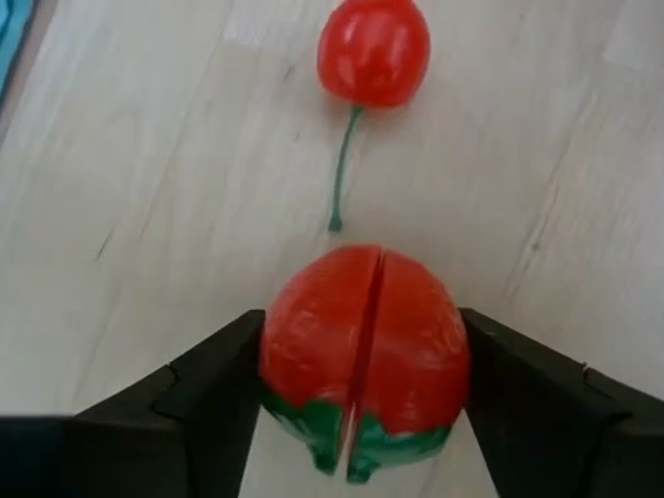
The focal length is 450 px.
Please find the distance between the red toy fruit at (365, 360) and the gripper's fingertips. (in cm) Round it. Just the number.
3
